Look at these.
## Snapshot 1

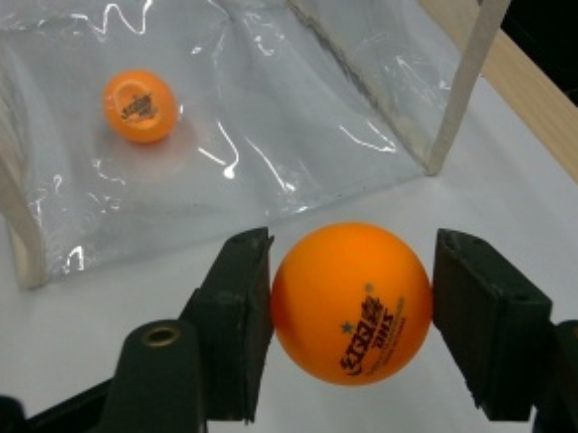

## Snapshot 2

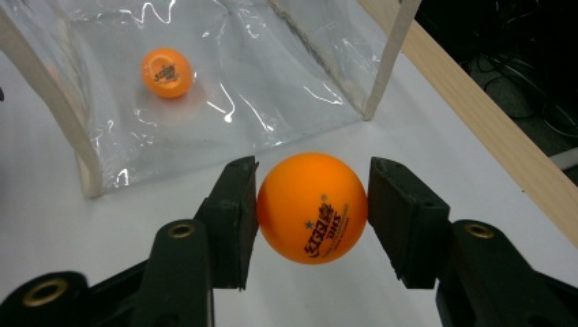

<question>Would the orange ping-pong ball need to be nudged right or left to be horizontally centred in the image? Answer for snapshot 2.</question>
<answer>Right.</answer>
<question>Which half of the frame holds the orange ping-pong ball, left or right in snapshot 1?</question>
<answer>Left.</answer>
